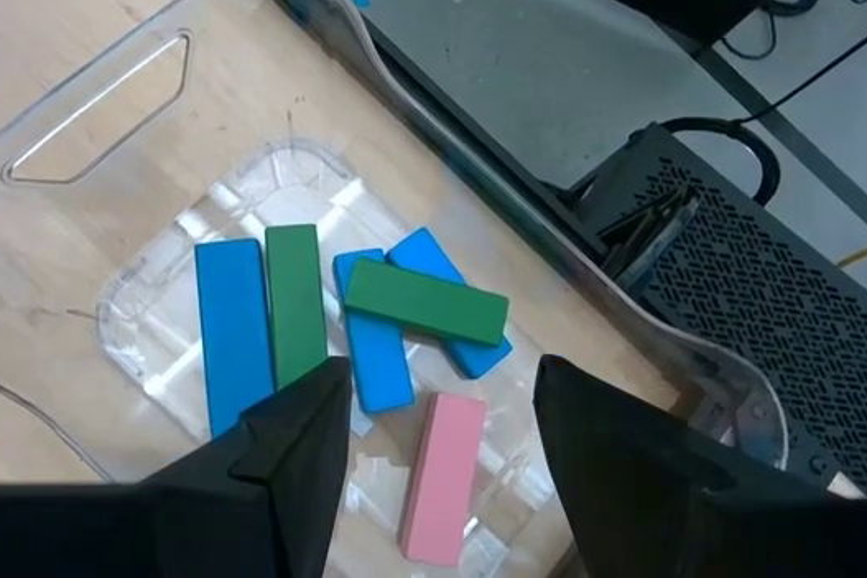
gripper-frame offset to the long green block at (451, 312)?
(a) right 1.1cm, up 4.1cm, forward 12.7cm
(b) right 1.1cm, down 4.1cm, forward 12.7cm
b
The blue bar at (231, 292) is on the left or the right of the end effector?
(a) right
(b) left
b
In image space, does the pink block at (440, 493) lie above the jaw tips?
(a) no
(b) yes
a
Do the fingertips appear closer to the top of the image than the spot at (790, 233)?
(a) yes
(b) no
b
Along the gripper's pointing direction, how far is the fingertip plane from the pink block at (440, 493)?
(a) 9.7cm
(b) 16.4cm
a
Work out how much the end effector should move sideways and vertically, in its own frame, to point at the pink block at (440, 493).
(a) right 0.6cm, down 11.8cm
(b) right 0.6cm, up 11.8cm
a
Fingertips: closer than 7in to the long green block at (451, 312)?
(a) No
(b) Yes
b
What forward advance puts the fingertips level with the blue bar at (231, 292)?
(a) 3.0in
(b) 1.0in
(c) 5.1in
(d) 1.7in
c
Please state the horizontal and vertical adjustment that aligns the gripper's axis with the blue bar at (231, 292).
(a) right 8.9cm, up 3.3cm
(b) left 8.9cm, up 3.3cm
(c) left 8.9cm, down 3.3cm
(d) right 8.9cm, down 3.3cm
c
